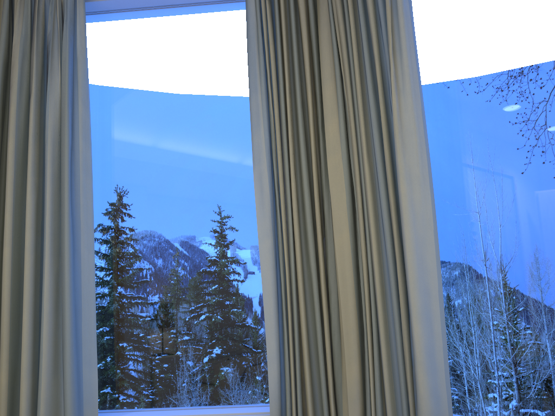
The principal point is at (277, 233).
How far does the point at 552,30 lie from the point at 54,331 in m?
1.62

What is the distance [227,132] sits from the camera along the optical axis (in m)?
1.71

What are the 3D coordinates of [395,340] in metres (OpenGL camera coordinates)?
(0.33, -0.30, -1.35)

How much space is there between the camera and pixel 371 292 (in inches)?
54.3

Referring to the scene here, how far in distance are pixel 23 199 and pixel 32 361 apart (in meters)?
0.52

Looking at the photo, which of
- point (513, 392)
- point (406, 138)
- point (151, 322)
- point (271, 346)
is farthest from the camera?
point (151, 322)

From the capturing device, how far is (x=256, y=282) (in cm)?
163

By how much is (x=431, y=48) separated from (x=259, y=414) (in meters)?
1.24

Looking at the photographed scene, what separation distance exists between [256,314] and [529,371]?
0.82 m

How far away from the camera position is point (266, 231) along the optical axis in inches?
59.8

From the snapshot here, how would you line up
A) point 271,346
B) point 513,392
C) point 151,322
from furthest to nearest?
1. point 151,322
2. point 271,346
3. point 513,392

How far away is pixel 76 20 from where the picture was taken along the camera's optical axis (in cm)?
167

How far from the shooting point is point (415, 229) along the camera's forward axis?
128cm

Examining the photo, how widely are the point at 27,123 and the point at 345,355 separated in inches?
50.8

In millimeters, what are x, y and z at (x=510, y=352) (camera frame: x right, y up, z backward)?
(583, -296, -1199)

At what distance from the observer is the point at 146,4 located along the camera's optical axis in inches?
69.9

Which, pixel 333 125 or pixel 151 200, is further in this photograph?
pixel 151 200

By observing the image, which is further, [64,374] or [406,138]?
[64,374]

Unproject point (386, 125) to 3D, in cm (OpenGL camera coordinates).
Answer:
(31, 31, -138)

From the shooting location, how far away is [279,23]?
162 cm

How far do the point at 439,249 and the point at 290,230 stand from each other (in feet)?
1.53

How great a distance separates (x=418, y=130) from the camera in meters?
1.31
